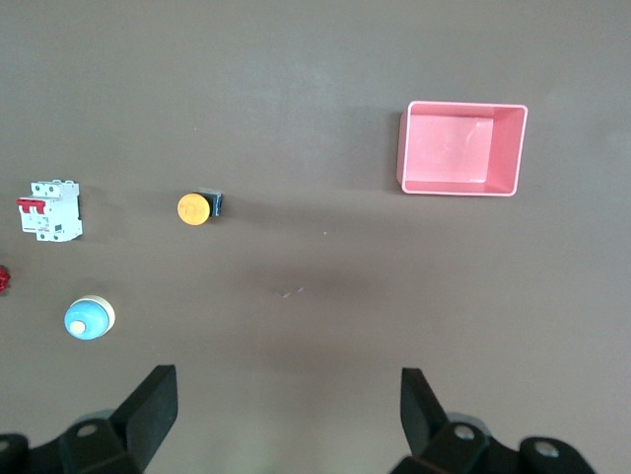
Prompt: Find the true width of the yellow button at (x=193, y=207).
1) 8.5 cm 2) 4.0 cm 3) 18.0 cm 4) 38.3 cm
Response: 2

